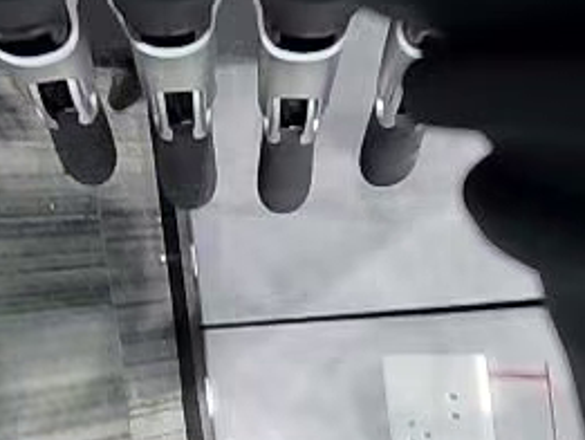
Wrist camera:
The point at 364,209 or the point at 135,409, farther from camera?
the point at 135,409
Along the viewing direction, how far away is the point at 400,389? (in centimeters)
about 47.8 cm
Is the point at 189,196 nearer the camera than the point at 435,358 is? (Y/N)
Y
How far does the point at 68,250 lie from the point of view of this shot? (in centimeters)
about 68.0 cm
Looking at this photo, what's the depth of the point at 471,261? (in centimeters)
about 42.8 cm
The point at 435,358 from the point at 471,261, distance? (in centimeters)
about 7.0 cm
